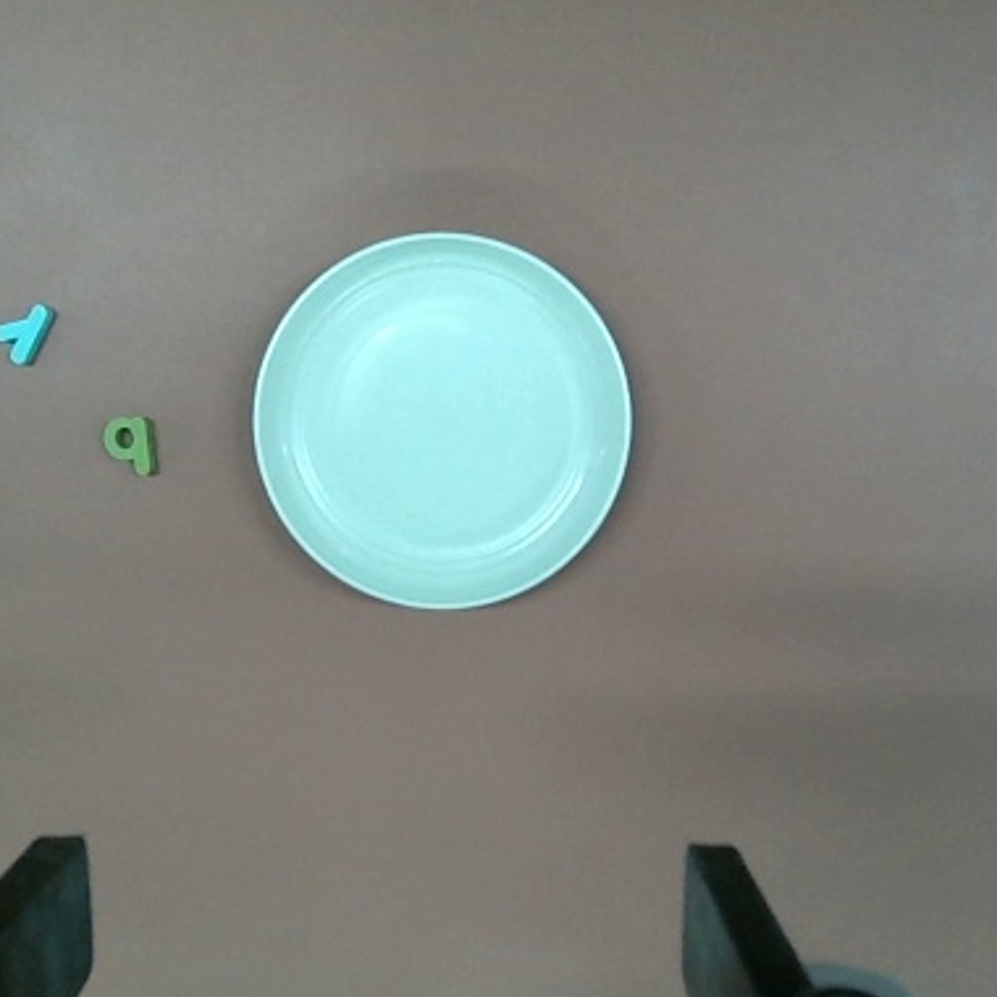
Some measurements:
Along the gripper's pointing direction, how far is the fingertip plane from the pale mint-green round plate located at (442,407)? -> 15.8 inches
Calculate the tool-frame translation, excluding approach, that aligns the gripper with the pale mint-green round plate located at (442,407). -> Right: 0.1 inches; up: 2.5 inches
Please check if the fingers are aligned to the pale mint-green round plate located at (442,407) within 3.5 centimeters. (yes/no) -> No
